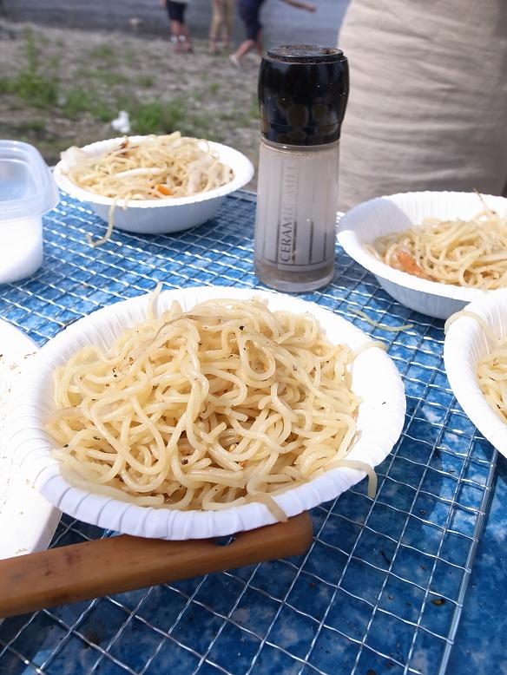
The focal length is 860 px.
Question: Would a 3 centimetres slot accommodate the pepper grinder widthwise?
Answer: No.

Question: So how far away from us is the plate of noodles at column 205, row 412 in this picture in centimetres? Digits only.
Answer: 40.0

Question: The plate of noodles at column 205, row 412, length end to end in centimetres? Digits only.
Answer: 18.0

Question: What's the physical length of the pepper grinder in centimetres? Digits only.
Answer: 14.2

